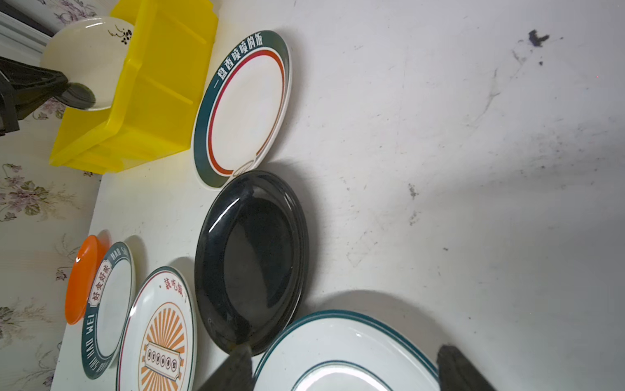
Depth of the bin at (158, 71) minus depth of the spot at pixel (463, 63)? [cm] Format: JSON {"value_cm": 21.0}
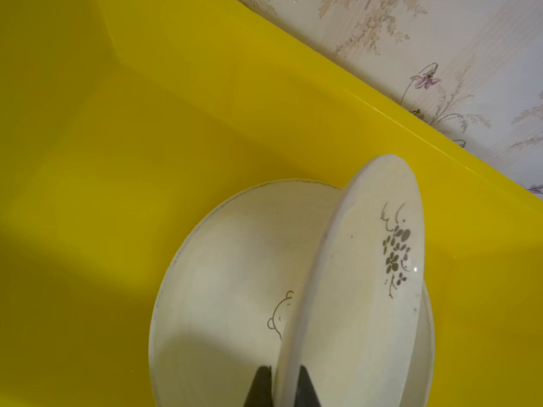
Depth of the spot at pixel (443, 25) minus depth of the cream plate at (366, 285)? [cm] Format: JSON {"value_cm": 7.7}
